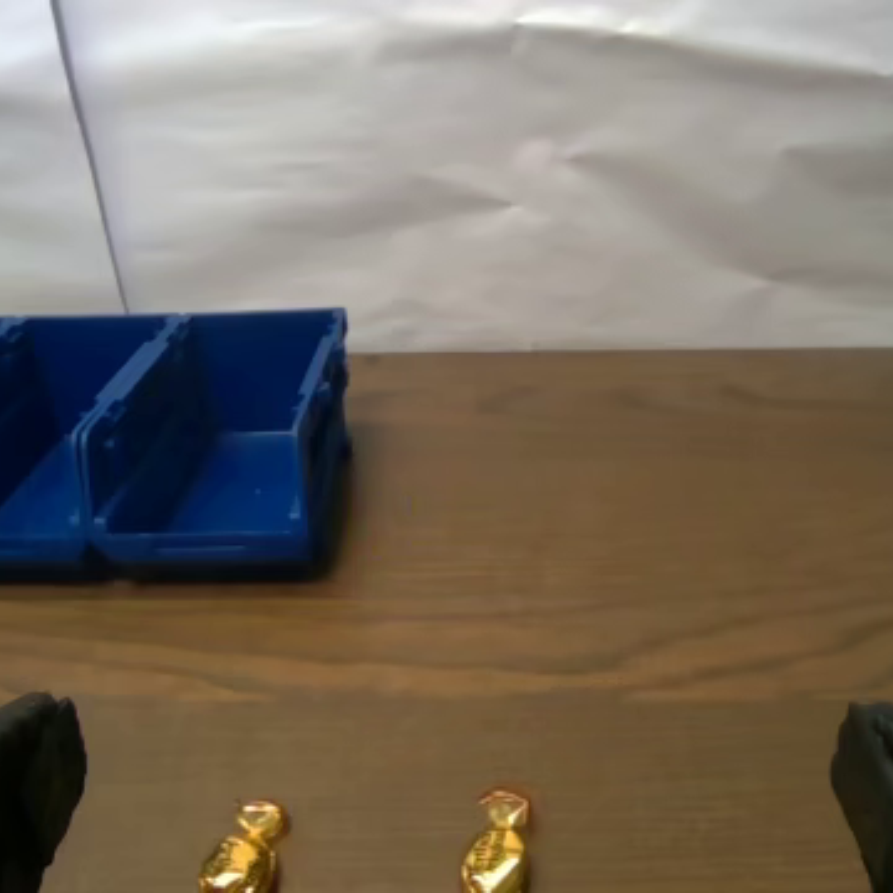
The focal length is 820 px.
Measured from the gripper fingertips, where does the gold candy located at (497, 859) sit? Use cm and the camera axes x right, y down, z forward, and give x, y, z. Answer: (0.9, 9.9, 16.0)
